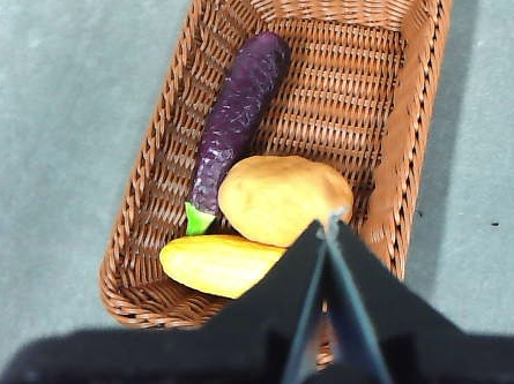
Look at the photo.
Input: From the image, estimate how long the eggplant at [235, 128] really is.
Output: Approx. 14.0 cm.
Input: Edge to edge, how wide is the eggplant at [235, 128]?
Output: Approx. 3.6 cm.
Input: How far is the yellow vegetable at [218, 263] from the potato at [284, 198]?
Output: Approx. 6.3 cm.
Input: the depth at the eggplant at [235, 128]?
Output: Approx. 37.1 cm.
